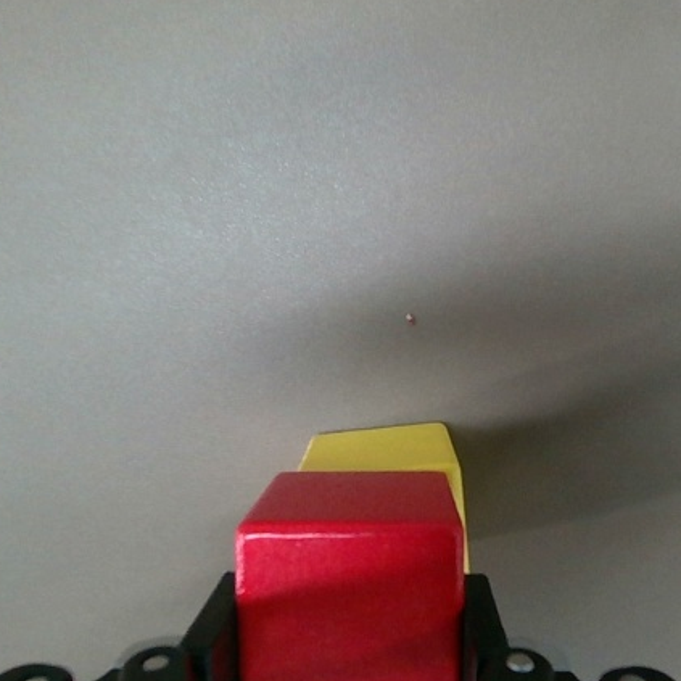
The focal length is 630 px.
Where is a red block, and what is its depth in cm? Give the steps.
Position in the image: (350, 556)
Edges: (237, 602), (462, 602)
Span in pixels = 462 − 237 = 225 px
Physical span ≈ 4.9 cm
Distance = focal length × physical span / span in pixels = 630 × 4.9 / 225 = 13.7 cm
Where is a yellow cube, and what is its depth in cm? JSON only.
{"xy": [400, 448], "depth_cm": 20.7}
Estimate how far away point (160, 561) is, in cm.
24.0
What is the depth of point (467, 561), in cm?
23.3
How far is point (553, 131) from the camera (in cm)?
21.0
